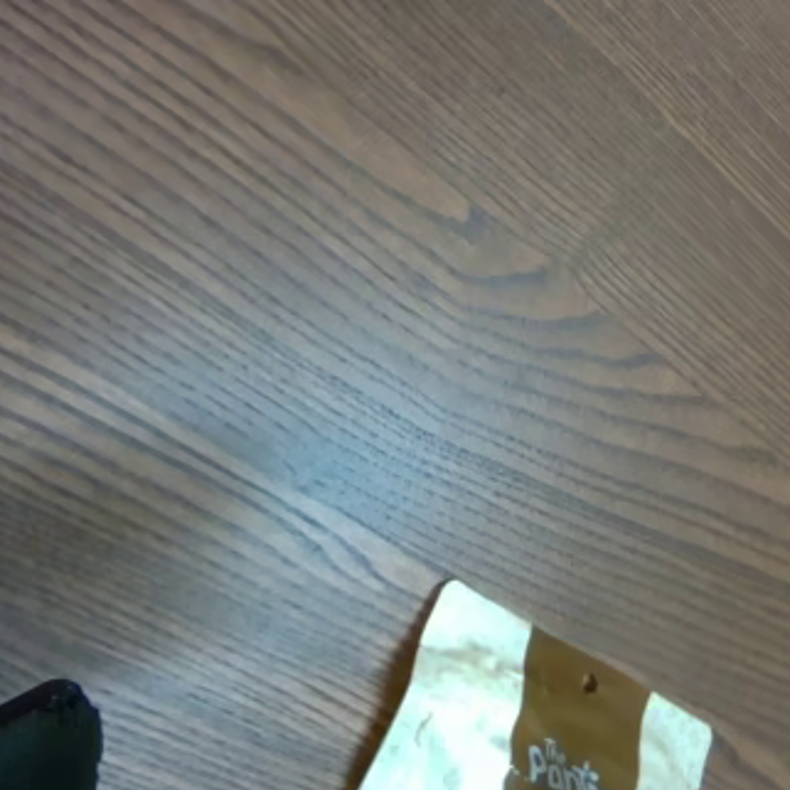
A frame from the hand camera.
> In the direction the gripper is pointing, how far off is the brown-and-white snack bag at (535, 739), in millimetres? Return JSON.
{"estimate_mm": 150}
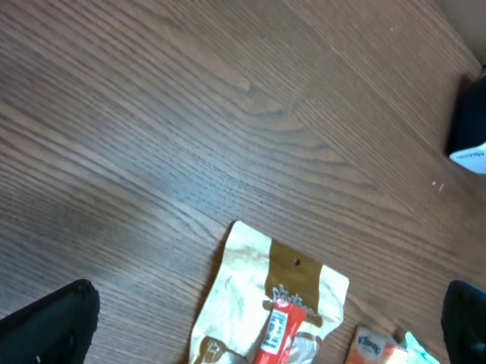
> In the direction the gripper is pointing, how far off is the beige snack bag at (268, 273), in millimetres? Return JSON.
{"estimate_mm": 151}
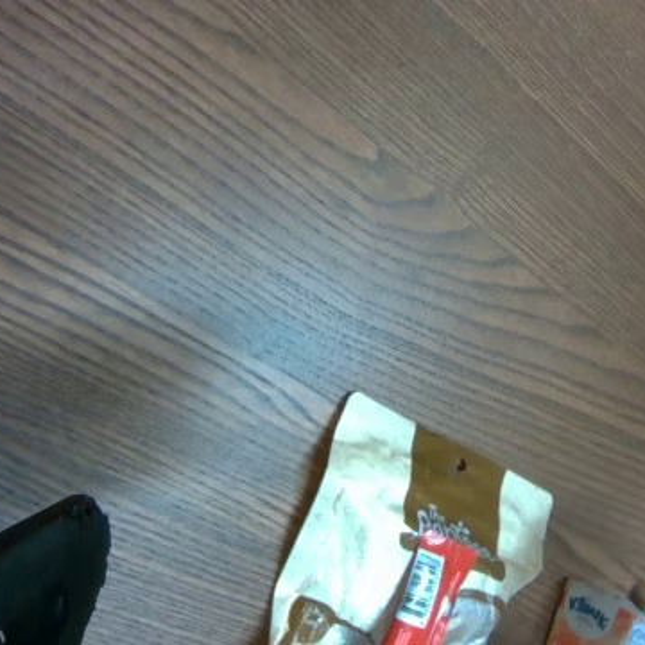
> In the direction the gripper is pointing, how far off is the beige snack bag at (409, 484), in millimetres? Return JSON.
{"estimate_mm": 151}
